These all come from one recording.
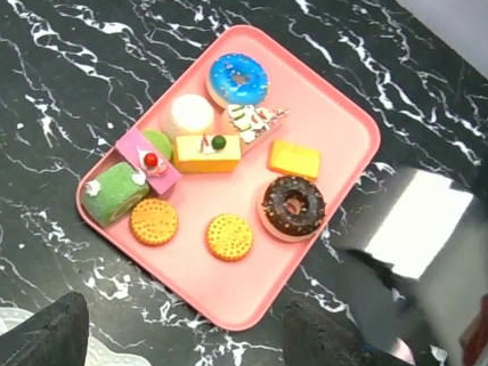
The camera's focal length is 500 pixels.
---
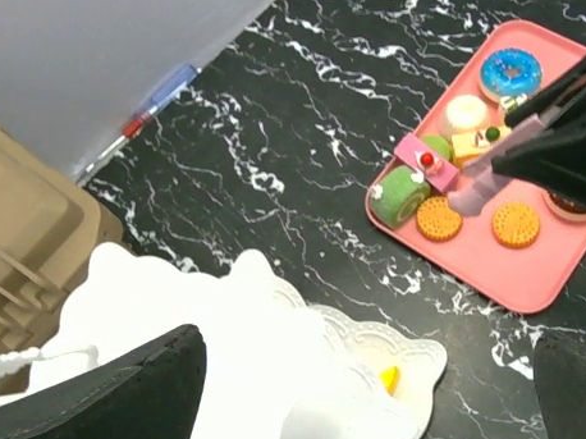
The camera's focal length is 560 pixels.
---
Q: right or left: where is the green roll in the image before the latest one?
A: left
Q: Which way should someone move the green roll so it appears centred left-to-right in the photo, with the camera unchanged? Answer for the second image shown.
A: left
